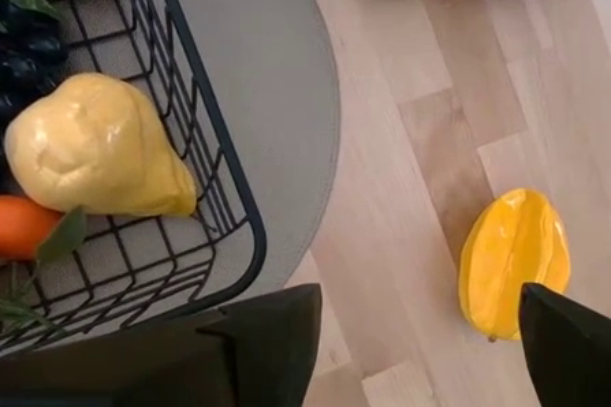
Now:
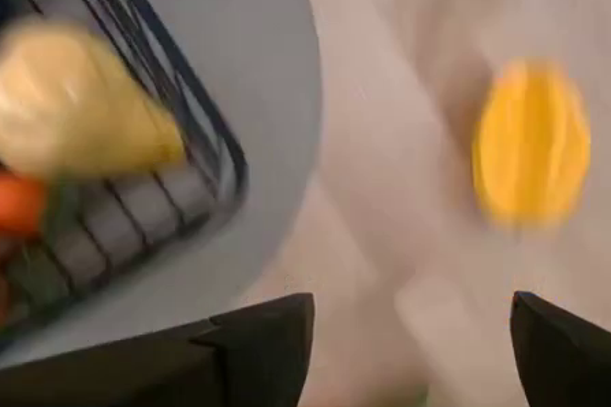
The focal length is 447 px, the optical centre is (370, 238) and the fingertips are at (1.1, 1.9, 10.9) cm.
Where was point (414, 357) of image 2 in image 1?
out of view
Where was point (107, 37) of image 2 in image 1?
[149, 92]
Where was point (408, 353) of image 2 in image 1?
out of view
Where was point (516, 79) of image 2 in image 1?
[513, 197]
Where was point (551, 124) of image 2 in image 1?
[541, 240]
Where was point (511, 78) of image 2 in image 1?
[509, 196]
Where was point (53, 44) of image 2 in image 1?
[104, 91]
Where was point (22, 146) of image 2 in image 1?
[46, 179]
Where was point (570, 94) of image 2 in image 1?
[558, 223]
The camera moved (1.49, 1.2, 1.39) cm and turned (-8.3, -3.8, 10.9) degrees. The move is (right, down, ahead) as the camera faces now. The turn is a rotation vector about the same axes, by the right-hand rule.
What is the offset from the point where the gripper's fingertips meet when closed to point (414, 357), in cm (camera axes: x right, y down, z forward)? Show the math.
Match in image 1: out of view, so can't triangulate
Estimated depth ≈ 30.9 cm
Right of the camera = (x − centre x) × depth ÷ focal length = (414 − 370) × 30.9 ÷ 447 = 3.0 cm
Down from the camera = (y − centre y) × depth ÷ focal length = (357 − 238) × 30.9 ÷ 447 = 8.2 cm
Offset = (right, down, depth) − fingertips = (3.0, 8.2, 30.9) − (1.1, 1.9, 10.9) = (1.9, 6.3, 20.0) cm
Between the fingers? no
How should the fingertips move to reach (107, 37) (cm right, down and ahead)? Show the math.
Match in image 1: (149, 92)
Lens distortion: small
With the camera's turn undone = (149, 92) rotated by (8.3, 3.8, -10.9) degrees = (144, 67)
Parallax in x = 144 − 107 = 37 px
Pixels from centre = 144 − 370 = -226 px
Depth = (focal length × move right − pixels from centre × move ahead) ÷ parallax = (447 × 1.49 − (-226) × 1.39) ÷ 37 = (666.03 − (-314.14)) ÷ 37 = 980.17 ÷ 37 = 26.5 cm
Right of the camera ≈ -15.8 cm
Down from the camera ≈ -12.1 cm
Offset = (right, down, depth) − fingertips = (-15.8, -12.1, 26.5) − (1.1, 1.9, 10.9) = (-16.9, -14.0, 15.6) cm
Between the fingers? no
